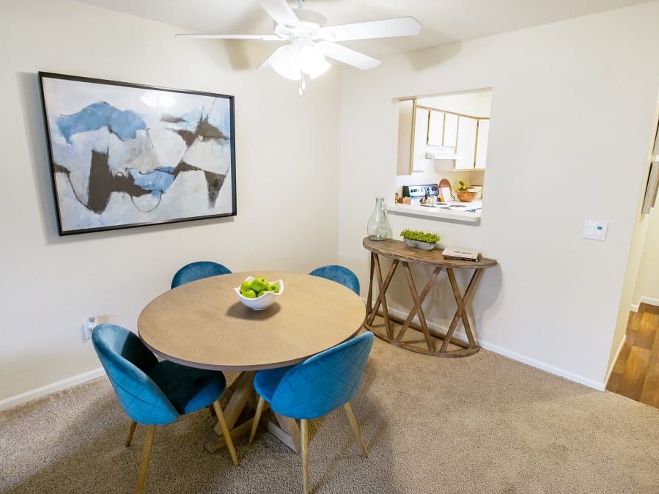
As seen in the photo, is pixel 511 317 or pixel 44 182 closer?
pixel 44 182

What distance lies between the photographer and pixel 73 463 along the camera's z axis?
5.96 ft

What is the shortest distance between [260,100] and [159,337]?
2085 millimetres

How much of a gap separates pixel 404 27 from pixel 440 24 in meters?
0.94

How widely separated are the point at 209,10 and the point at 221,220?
1390 millimetres

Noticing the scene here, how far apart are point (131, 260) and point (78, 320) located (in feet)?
1.55

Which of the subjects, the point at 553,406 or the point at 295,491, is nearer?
the point at 295,491

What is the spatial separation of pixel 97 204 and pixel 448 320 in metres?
2.70

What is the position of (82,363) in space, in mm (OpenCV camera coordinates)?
(-1591, 749, 2444)

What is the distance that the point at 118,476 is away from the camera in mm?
1746

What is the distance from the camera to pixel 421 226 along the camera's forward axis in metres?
3.20

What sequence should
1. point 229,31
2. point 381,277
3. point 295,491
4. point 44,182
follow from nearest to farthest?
1. point 295,491
2. point 44,182
3. point 229,31
4. point 381,277

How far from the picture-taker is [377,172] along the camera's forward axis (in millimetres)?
3424

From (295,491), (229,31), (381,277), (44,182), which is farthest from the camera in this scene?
(381,277)

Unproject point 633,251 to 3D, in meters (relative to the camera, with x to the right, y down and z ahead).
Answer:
(1.94, 0.03, 2.38)

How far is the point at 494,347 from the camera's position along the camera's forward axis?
114 inches

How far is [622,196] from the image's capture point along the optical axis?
2.18 meters

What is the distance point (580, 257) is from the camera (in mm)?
2394

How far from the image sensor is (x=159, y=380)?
5.76ft

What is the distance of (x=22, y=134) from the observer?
6.64ft

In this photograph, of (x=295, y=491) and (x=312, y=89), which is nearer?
(x=295, y=491)

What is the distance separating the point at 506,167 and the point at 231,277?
2.02 m

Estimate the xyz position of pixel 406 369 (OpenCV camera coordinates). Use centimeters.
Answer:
(54, 87, 265)
